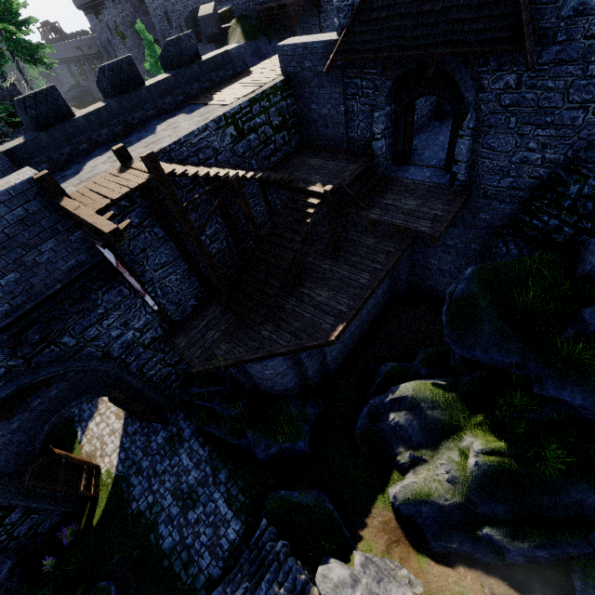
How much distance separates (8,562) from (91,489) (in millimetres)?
2829

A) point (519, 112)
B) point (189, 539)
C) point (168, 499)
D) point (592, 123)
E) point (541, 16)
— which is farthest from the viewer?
point (168, 499)

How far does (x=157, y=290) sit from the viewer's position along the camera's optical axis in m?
11.4

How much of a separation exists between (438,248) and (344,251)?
4334 mm

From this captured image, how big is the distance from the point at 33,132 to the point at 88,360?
8.09m

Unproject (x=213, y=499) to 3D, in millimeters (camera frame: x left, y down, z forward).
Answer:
(3199, 7689, 11312)

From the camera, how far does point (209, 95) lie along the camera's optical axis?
42.0 ft

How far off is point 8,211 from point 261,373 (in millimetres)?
8651

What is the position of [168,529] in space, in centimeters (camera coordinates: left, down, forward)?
(479, 863, 1106)

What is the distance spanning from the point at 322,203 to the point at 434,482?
44.2ft

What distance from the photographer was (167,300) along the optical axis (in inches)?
471

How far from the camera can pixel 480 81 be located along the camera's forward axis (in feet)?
29.0

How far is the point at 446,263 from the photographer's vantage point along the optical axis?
14.0 meters

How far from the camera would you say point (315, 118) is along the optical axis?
515 inches

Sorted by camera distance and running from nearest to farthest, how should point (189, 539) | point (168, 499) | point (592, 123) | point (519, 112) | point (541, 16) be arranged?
point (541, 16)
point (592, 123)
point (519, 112)
point (189, 539)
point (168, 499)

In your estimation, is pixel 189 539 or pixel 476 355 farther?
pixel 189 539

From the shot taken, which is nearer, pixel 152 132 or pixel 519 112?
pixel 519 112

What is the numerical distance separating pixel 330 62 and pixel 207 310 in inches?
409

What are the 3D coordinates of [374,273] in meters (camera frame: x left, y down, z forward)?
(-3.19, -0.98, 12.36)

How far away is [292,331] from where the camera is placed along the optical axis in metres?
11.3

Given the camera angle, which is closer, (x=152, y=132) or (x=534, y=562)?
(x=534, y=562)

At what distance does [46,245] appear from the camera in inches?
312

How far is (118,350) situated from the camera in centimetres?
1118
